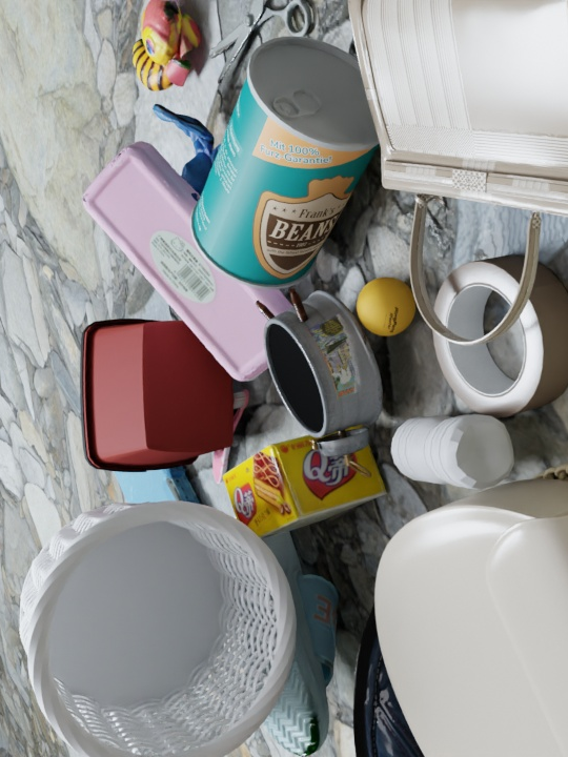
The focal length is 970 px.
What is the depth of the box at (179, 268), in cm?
79.3
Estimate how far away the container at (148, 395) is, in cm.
92.6
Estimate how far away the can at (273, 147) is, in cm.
66.9
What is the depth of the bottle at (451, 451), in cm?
61.9
